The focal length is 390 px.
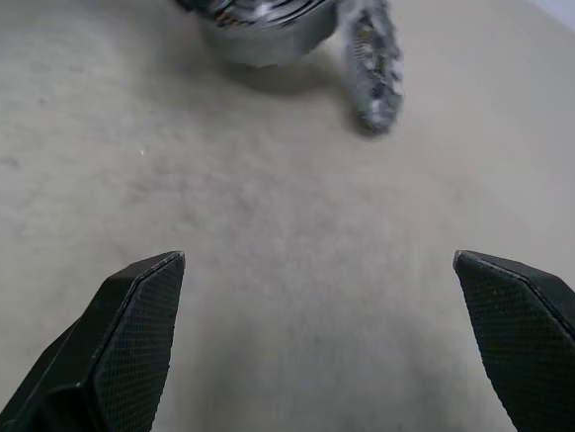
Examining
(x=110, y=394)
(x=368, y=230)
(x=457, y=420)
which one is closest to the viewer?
(x=110, y=394)

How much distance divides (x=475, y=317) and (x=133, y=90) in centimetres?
18.3

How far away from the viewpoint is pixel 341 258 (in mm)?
173

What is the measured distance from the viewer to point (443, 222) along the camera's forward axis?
20.8 centimetres

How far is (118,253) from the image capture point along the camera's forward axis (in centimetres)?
14.2

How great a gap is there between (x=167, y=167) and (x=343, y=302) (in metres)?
0.096

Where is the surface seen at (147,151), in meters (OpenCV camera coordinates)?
(-0.064, -0.029, 0.177)

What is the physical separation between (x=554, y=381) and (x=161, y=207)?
0.455 ft

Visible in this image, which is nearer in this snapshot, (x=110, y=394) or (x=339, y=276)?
(x=110, y=394)

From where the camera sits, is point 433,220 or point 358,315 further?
point 433,220

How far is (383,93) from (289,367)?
16.2 cm

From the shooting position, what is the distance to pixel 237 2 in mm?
193

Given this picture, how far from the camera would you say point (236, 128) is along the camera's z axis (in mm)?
204

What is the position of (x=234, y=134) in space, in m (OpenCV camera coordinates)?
(-0.027, -0.041, 0.201)

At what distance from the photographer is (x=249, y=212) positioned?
0.570ft

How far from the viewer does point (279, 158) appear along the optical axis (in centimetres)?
20.1

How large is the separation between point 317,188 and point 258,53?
0.082 metres

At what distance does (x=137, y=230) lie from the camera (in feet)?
0.493

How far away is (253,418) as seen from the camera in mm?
122

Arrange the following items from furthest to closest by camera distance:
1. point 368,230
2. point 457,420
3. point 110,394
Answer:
1. point 368,230
2. point 457,420
3. point 110,394

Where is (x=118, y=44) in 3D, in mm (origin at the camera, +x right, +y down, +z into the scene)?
(-94, -95, 214)

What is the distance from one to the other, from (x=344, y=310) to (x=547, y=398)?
9.0 cm

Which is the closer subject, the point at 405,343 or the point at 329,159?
the point at 405,343
